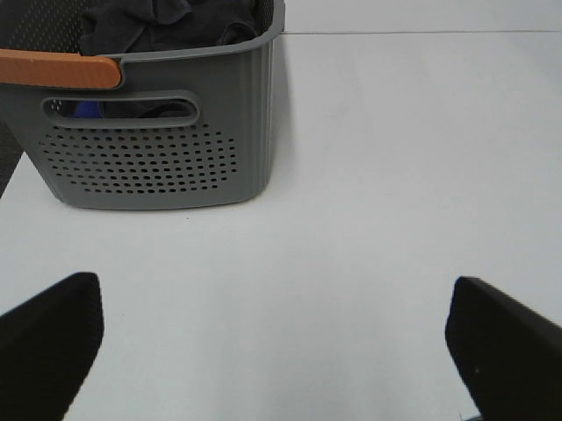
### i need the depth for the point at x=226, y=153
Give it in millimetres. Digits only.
388

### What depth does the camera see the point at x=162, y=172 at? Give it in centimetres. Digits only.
40.2

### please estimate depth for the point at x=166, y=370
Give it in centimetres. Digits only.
35.1

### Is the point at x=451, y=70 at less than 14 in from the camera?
Nope.

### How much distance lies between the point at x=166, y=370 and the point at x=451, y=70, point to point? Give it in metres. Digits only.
0.501

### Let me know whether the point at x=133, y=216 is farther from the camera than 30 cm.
Yep.

